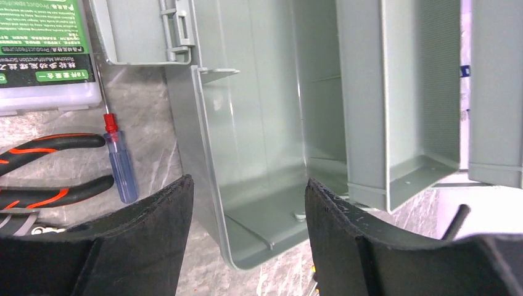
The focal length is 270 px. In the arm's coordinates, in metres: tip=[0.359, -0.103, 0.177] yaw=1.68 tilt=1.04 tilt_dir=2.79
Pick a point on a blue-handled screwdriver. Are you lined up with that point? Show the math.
Blue-handled screwdriver: pixel (120, 176)
Spot straight below the gripper: (207, 173)
Gap right in the image ≈ -0.042 m
Gap up in the image ≈ -0.008 m
Image right, in the arm's axes = (cos(yaw), sin(yaw)) = (cos(1.68), sin(1.68)) = (-0.109, 0.994)
Image up, in the arm's axes = (-sin(yaw), cos(yaw)) = (-0.994, -0.109)
Move = gap right × image right + gap up × image up = -0.042 × (-0.109, 0.994) + (-0.008) × (-0.994, -0.109) = (0.013, -0.041) m
Target = tip + move = (0.359, -0.103) + (0.013, -0.041) = (0.372, -0.144) m
Length of the move = √(0.013² + (-0.041)²) = 0.043 m
Lined up (within 0.02 m)? 0.043 ≥ 0.02, so no
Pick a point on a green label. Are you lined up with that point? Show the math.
Green label: pixel (43, 68)
Spot straight below the gripper: (207, 173)
Gap right in the image ≈ -0.097 m
Gap up in the image ≈ 0.074 m
Image right, in the arm's axes = (cos(yaw), sin(yaw)) = (cos(1.68), sin(1.68)) = (-0.109, 0.994)
Image up, in the arm's axes = (-sin(yaw), cos(yaw)) = (-0.994, -0.109)
Move = gap right × image right + gap up × image up = -0.097 × (-0.109, 0.994) + 0.074 × (-0.994, -0.109) = (-0.063, -0.104) m
Target = tip + move = (0.359, -0.103) + (-0.063, -0.104) = (0.296, -0.207) m
Length of the move = √((-0.063)² + (-0.104)²) = 0.122 m
Lined up (within 0.02 m)? 0.122 ≥ 0.02, so no
